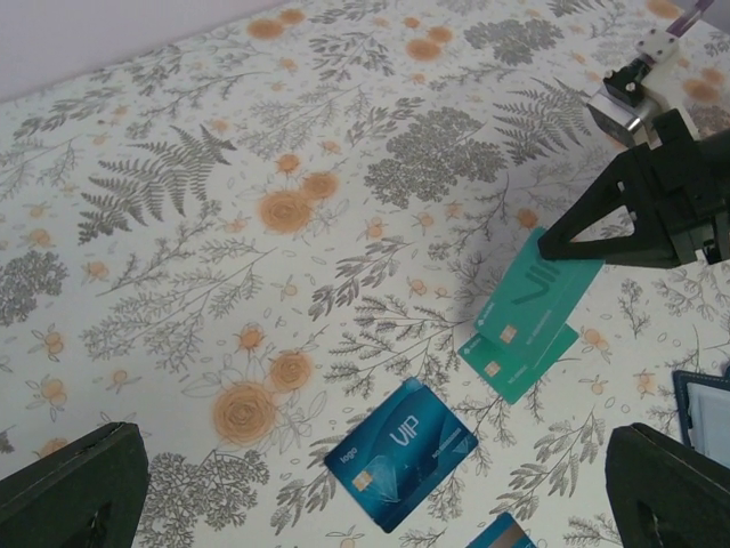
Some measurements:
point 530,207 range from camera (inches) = 17.6
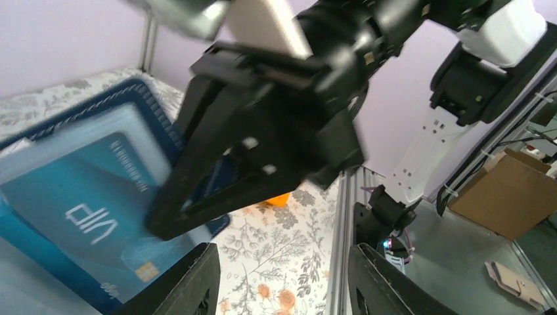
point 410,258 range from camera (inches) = 24.6
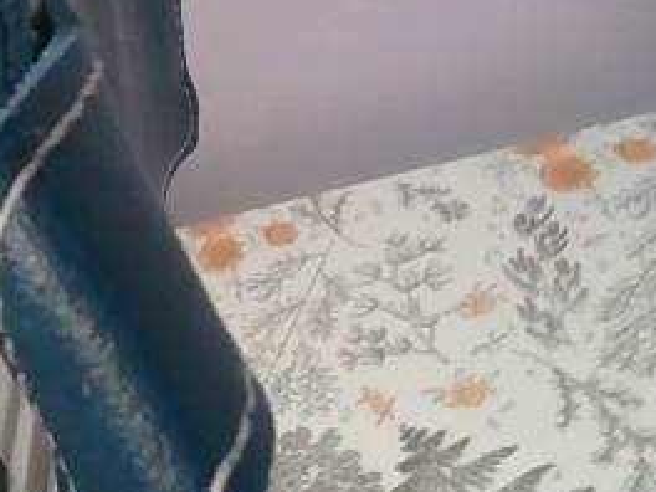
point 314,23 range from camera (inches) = 25.2
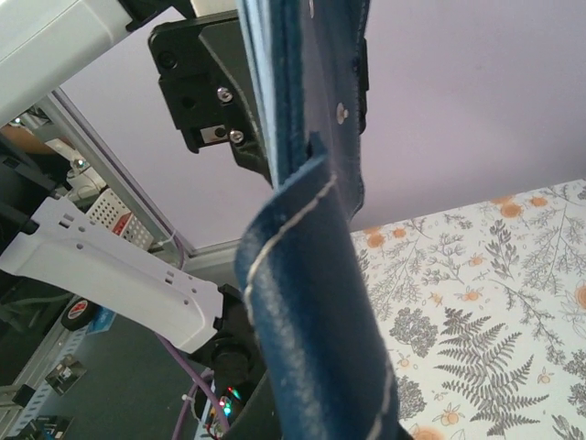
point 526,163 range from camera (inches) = 22.6
